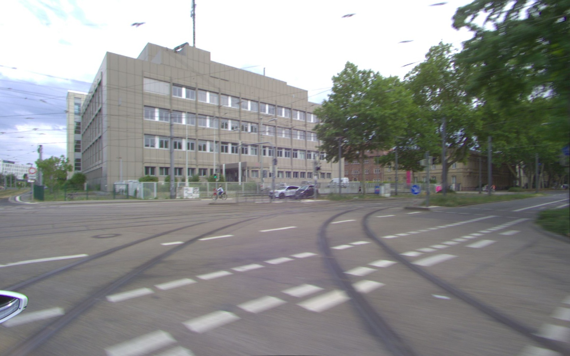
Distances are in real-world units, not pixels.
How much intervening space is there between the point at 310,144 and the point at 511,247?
66978 mm

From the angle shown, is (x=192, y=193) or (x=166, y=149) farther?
(x=166, y=149)

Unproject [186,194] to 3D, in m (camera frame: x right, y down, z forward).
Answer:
(-12.09, 1.26, 35.74)

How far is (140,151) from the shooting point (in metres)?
48.6

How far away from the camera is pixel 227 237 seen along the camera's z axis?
338 inches

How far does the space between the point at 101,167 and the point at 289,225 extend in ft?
176

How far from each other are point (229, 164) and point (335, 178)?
3455 cm

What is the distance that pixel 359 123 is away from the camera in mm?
34080

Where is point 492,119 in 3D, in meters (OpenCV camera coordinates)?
(28.90, -8.57, 40.59)

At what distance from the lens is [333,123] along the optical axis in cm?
3311

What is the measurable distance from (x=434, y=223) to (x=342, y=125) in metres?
21.7

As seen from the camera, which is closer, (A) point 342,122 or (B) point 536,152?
(A) point 342,122

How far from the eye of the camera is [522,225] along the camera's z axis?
1209 centimetres

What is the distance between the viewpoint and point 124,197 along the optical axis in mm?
35447

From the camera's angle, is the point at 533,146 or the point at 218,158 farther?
the point at 533,146

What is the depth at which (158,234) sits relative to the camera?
9.17 m

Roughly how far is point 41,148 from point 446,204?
46.0 metres

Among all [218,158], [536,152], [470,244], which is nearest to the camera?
[470,244]

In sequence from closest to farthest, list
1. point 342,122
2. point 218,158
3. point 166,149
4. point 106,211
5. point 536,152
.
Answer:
point 106,211 → point 342,122 → point 166,149 → point 218,158 → point 536,152

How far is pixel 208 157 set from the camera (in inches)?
2217

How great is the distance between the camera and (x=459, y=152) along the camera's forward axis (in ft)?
161

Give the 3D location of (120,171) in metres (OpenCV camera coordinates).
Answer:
(-26.45, -1.91, 46.66)

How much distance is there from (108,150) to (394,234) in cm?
4866
